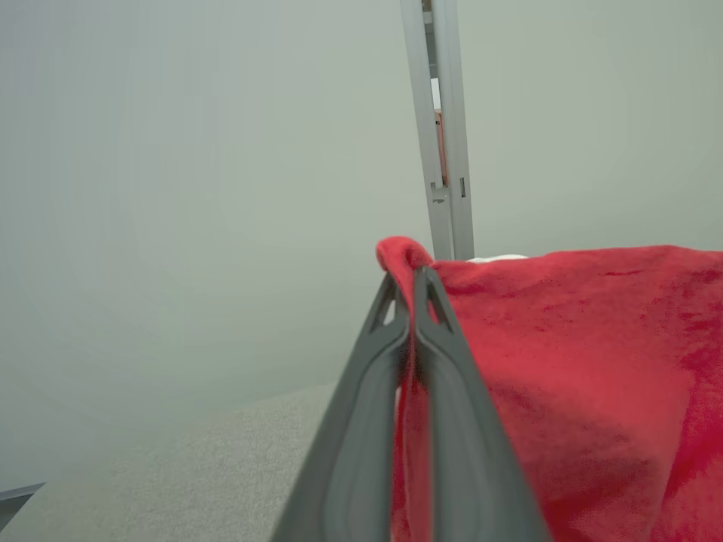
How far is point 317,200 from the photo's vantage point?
59.4 centimetres

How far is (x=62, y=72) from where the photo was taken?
1.633 ft

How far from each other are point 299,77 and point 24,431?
80.0 centimetres

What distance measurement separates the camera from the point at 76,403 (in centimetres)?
69.3

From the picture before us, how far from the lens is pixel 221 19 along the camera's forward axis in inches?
19.33

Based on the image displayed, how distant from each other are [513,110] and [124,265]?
2.200 feet

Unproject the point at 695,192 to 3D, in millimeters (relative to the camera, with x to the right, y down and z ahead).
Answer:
(671, -158, 653)

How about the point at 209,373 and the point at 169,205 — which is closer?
the point at 169,205

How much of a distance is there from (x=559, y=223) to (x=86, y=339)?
2.801 ft

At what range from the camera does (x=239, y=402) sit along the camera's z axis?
2.373 ft

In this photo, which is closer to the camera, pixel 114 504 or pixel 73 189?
pixel 114 504

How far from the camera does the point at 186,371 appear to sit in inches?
27.18

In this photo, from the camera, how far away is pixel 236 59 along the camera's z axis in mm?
510

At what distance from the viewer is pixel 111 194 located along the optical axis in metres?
0.563

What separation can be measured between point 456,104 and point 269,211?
0.341 meters

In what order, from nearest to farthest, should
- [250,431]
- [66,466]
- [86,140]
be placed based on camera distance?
1. [250,431]
2. [86,140]
3. [66,466]

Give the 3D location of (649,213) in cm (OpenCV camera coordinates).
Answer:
(57.1, -11.4, 66.1)

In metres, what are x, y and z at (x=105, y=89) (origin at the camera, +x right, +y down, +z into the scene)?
(-0.347, -0.247, 0.511)

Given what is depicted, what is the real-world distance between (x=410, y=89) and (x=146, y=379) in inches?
26.45

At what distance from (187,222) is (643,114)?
2.609ft

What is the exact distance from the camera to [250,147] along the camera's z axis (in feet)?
1.822

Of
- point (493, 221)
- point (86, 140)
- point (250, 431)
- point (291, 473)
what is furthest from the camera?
point (493, 221)

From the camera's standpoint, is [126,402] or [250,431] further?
[126,402]
